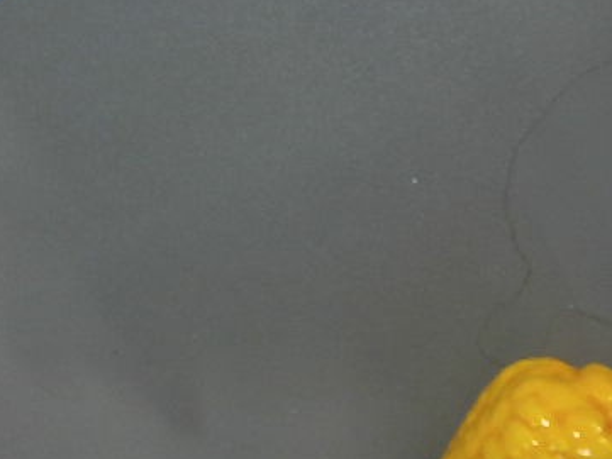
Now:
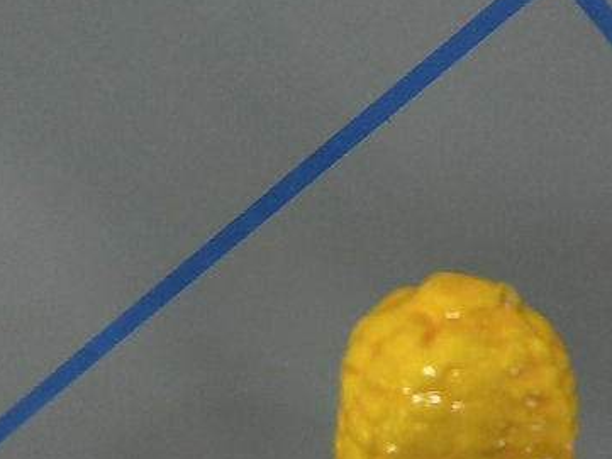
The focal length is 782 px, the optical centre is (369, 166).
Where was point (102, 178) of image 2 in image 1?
out of view
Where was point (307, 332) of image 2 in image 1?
out of view
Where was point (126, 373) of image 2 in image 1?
out of view
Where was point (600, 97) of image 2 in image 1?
out of view
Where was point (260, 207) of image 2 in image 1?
out of view
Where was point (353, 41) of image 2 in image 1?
out of view
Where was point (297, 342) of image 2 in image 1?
out of view
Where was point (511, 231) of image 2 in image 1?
out of view
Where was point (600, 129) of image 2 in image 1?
out of view
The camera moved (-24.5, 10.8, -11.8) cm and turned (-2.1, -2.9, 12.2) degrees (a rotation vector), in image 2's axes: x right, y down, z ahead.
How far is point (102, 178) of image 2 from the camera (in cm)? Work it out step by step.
Same point in image 1: out of view, so can't triangulate
Estimated depth ≈ 37.8 cm
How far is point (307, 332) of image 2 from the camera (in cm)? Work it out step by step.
Same point in image 1: out of view, so can't triangulate
Estimated depth ≈ 37.5 cm
